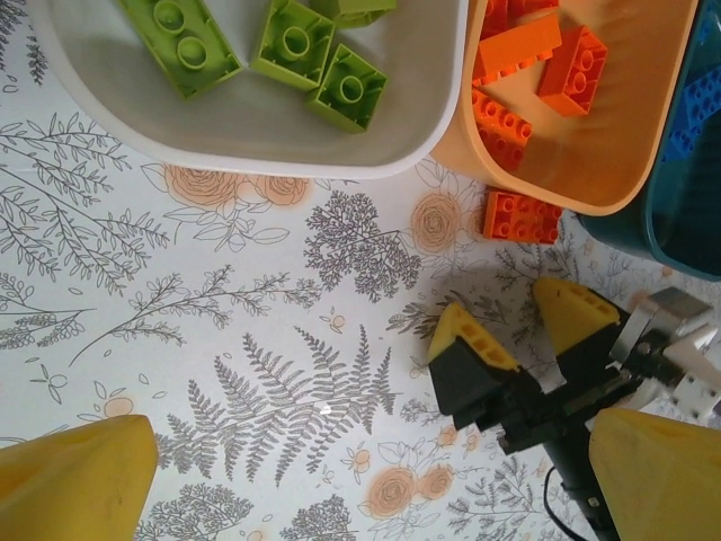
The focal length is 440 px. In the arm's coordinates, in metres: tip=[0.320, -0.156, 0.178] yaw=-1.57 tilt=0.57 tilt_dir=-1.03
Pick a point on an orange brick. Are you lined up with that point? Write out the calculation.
Orange brick: pixel (519, 219)
Spot straight below the gripper: (223, 293)
Gap right in the picture ≈ 0.194 m
Gap up in the picture ≈ 0.033 m
Picture right, in the arm's axes = (cos(yaw), sin(yaw)) = (cos(-1.57), sin(-1.57)) = (0.001, -1.000)
Picture up, in the arm's axes = (-sin(yaw), cos(yaw)) = (1.000, 0.001)
Move = gap right · picture right + gap up · picture up = 0.194 · (0.001, -1.000) + 0.033 · (1.000, 0.001) = (0.033, -0.194) m
New position = tip + move = (0.320, -0.156) + (0.033, -0.194) = (0.353, -0.350) m
Distance to move = √(0.033² + (-0.194)²) = 0.197 m
Lined up (within 0.02 m)? 0.197 ≥ 0.02, so no
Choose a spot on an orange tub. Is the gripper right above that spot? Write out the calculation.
Orange tub: pixel (587, 163)
Spot straight below the gripper: (223, 293)
Gap right in the picture ≈ 0.248 m
Gap up in the picture ≈ 0.070 m
Picture right, in the arm's axes = (cos(yaw), sin(yaw)) = (cos(-1.57), sin(-1.57)) = (0.001, -1.000)
Picture up, in the arm's axes = (-sin(yaw), cos(yaw)) = (1.000, 0.001)
Move = gap right · picture right + gap up · picture up = 0.248 · (0.001, -1.000) + 0.070 · (1.000, 0.001) = (0.070, -0.248) m
New position = tip + move = (0.320, -0.156) + (0.070, -0.248) = (0.390, -0.404) m
Distance to move = √(0.070² + (-0.248)²) = 0.258 m
Lined up (within 0.02 m)? 0.258 ≥ 0.02, so no
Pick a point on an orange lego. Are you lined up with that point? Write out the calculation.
Orange lego: pixel (569, 81)
Spot straight below the gripper: (223, 293)
Gap right in the picture ≈ 0.230 m
Gap up in the picture ≈ 0.124 m
Picture right, in the arm's axes = (cos(yaw), sin(yaw)) = (cos(-1.57), sin(-1.57)) = (0.001, -1.000)
Picture up, in the arm's axes = (-sin(yaw), cos(yaw)) = (1.000, 0.001)
Move = gap right · picture right + gap up · picture up = 0.230 · (0.001, -1.000) + 0.124 · (1.000, 0.001) = (0.124, -0.230) m
New position = tip + move = (0.320, -0.156) + (0.124, -0.230) = (0.444, -0.386) m
Distance to move = √(0.124² + (-0.230)²) = 0.261 m
Lined up (within 0.02 m)? 0.261 ≥ 0.02, so no
